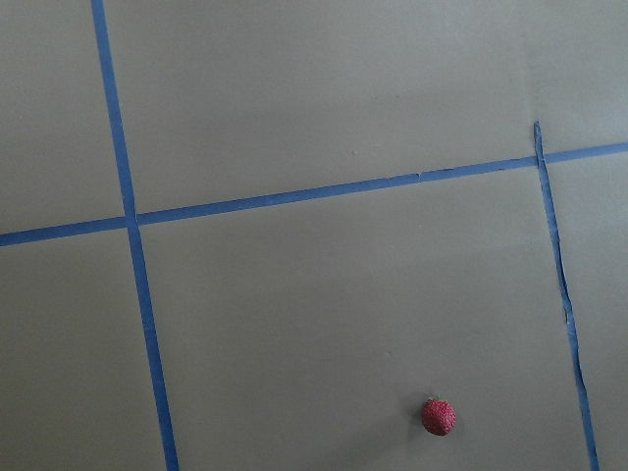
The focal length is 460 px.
How far away does the spot at pixel [170, 251] sit from the point where this was shot? A rough figure will do.
about 396 millimetres
Camera distance of the spot at pixel [205, 294]? A rough figure will do.
about 400 millimetres
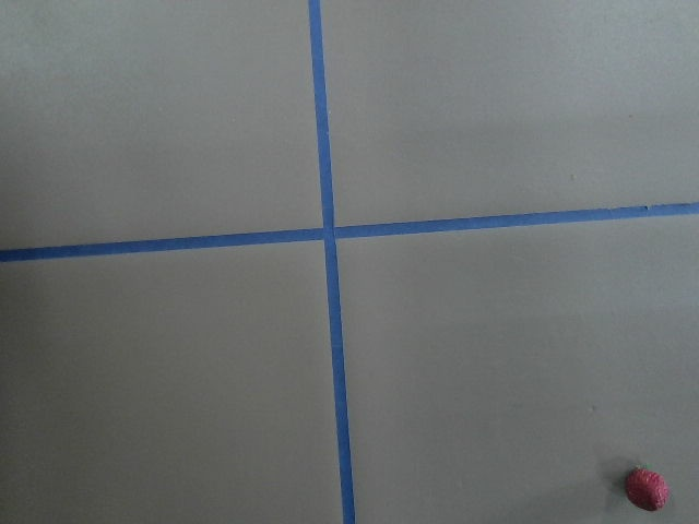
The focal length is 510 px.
How far away does the spot at pixel [55, 44] sit from the point where this was shot? A rough figure will do.
about 425 millimetres
Camera distance of the spot at pixel [677, 397]? A rough figure will do.
about 417 millimetres
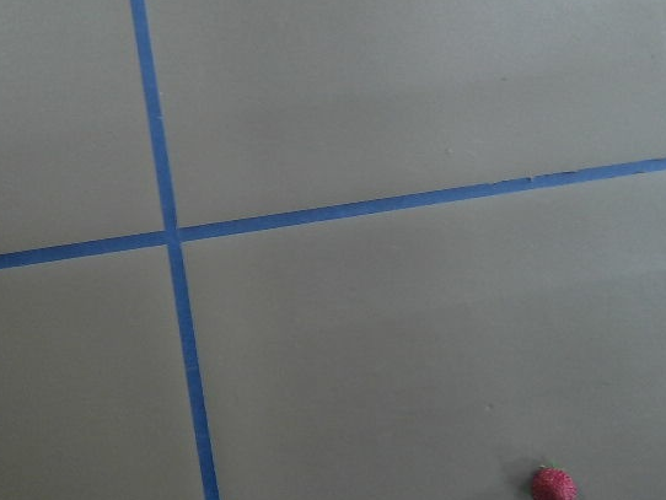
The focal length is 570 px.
How far away does the spot at pixel [261, 197] sit from the point where this was shot? A rough figure will do.
about 408 millimetres
Camera distance of the spot at pixel [238, 112]? A rough figure will do.
about 411 millimetres
